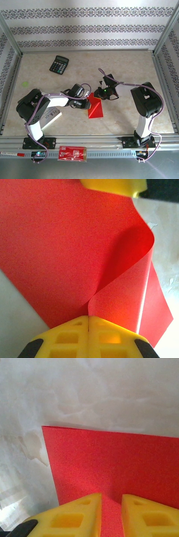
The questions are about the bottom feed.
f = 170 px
- which direction should the robot hand go, and how much, to face the sheet located at column 119, row 461 straight on
[mm] Use signs: + is right and down.
= (2, -23)
- If I'm looking through this camera, how far away is the sheet located at column 119, row 461, in mm?
= 87
